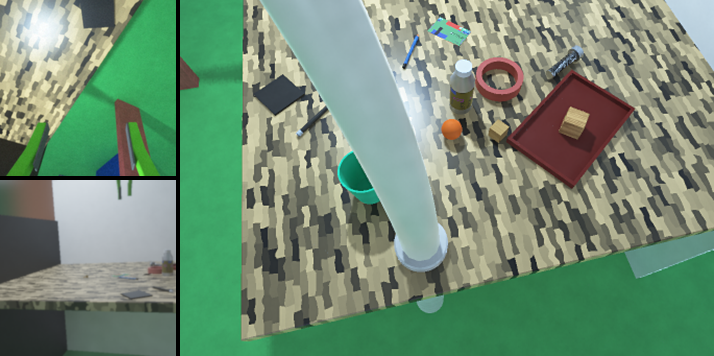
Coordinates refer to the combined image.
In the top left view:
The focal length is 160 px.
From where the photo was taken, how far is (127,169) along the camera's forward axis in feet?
3.18

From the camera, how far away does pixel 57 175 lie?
7.985 feet

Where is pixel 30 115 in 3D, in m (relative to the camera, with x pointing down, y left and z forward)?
(0.096, 0.199, 0.610)

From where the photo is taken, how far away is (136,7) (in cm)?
34.7

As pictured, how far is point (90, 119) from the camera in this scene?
63.87 inches

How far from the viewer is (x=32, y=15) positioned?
38.1 centimetres

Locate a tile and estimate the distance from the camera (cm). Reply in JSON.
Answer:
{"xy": [97, 10], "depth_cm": 35.4}

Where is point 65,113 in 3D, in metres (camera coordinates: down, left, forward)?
(0.087, 0.075, 0.589)

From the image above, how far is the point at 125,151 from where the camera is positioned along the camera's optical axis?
1.05m

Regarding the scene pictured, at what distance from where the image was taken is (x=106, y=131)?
1.72 metres

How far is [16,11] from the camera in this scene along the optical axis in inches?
14.91
